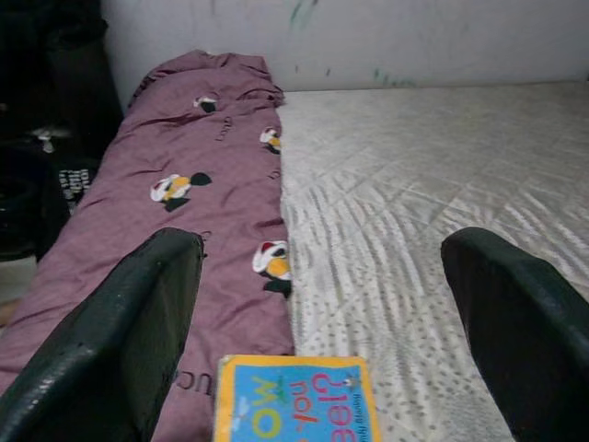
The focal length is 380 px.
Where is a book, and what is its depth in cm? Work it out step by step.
Position in the image: (294, 400)
Opposite edges: (217, 398), (373, 398)
Apparent span = 373 − 217 = 156 px
True span ≈ 18.1 cm
Depth = focal length × true span / apparent span = 380 × 18.1 / 156 = 44.1 cm
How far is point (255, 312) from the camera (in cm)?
53.4
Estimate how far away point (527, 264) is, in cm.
7.4
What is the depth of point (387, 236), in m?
0.708
